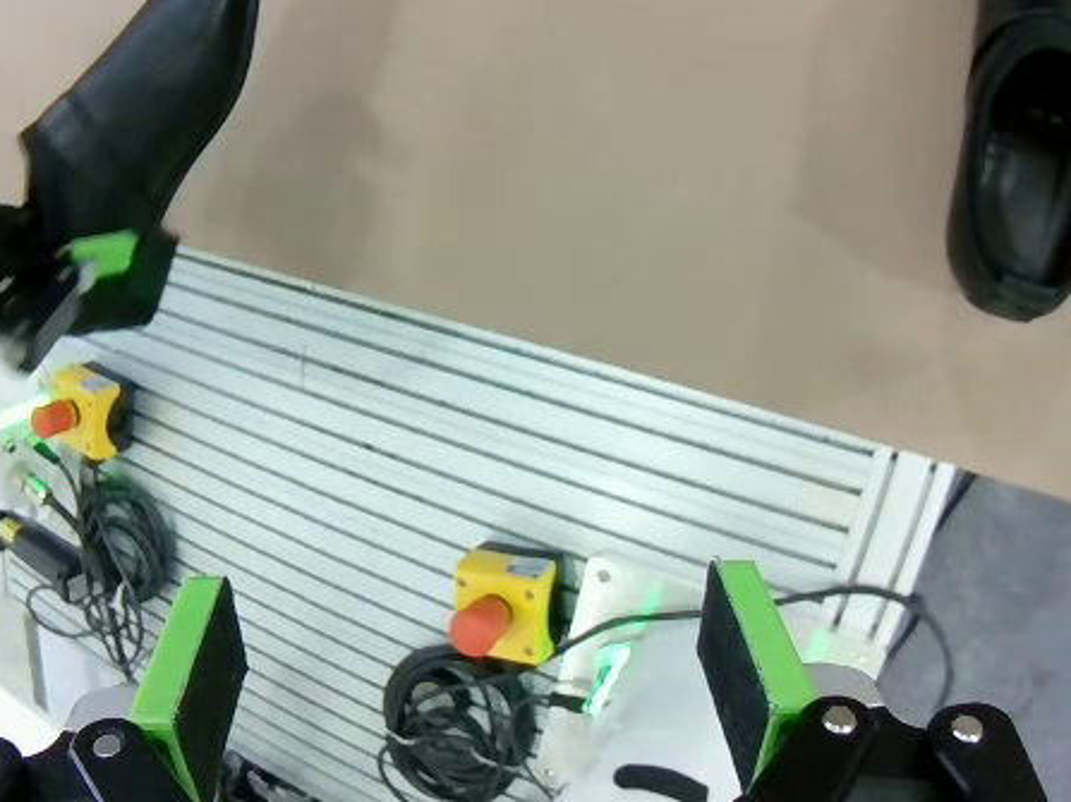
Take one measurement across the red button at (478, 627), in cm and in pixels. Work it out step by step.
Actual size ≈ 5.0 cm
Edge pixels: (457, 648), (505, 601)
Size in the image = sqrt((505 - 457)^2 + (648 - 601)^2) = 67 px
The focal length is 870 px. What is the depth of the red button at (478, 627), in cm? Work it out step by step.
Depth = focal length * actual size / size in the image = 870 * 5.0 / 67 = 64.9 cm
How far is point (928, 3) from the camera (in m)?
0.373
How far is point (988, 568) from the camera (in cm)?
116.3
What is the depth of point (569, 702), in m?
0.655
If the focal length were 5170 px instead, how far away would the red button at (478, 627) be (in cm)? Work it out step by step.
Depth = focal length * actual size / size in the image = 5170 * 5.0 / 67 = 385.8 cm
